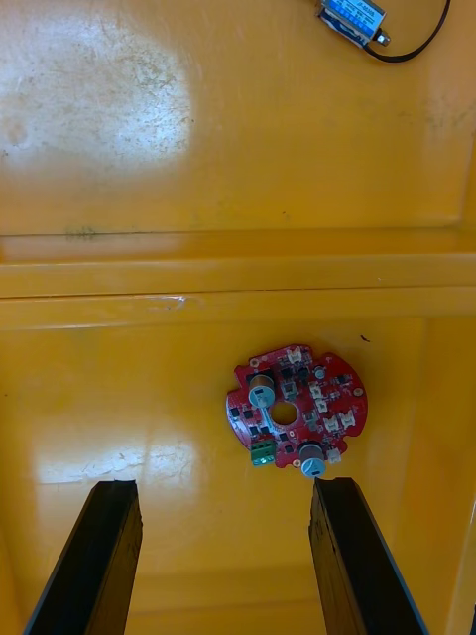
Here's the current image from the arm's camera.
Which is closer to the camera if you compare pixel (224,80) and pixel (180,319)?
pixel (180,319)
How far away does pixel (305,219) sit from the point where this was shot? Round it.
23 centimeters
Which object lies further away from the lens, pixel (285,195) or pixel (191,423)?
pixel (191,423)
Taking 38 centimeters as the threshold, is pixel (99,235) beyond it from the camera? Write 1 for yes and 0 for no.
0
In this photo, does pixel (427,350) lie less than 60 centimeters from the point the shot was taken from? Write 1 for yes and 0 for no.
1
